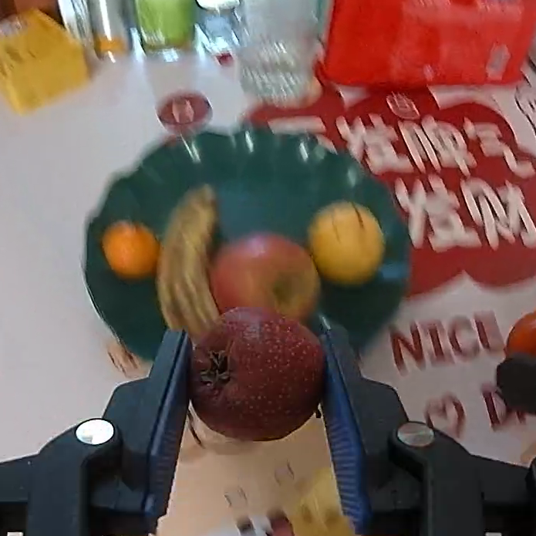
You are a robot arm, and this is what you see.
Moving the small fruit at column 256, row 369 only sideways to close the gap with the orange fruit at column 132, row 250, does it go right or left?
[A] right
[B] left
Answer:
B
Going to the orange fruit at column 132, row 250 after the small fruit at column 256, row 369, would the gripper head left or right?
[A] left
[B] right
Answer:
A
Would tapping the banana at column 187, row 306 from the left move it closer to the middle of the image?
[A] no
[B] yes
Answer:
B
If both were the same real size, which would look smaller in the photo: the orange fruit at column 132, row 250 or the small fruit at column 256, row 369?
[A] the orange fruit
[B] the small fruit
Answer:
A
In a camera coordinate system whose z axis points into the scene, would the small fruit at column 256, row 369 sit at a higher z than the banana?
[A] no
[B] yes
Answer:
A
